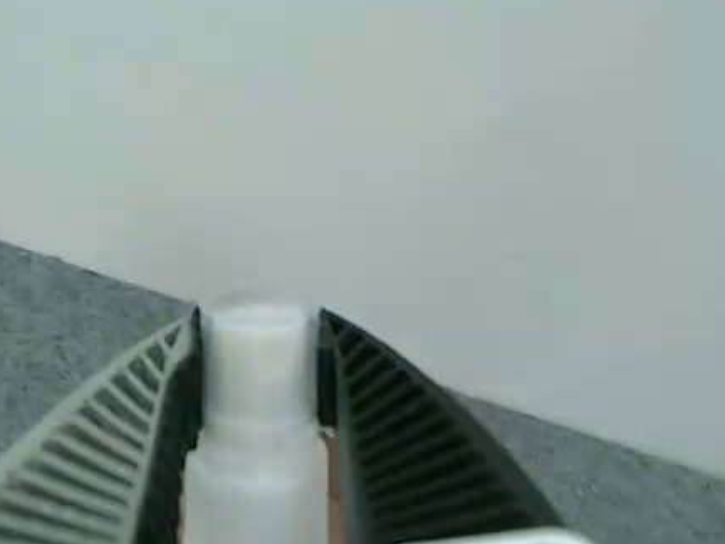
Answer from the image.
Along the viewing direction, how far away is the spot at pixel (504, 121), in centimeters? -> 54.0 cm
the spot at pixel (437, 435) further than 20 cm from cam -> nope
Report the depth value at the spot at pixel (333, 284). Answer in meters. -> 0.622 m
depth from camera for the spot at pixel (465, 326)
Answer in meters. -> 0.648 m
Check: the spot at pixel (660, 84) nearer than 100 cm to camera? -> yep
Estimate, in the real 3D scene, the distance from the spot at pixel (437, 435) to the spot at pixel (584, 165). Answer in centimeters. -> 49.6 cm
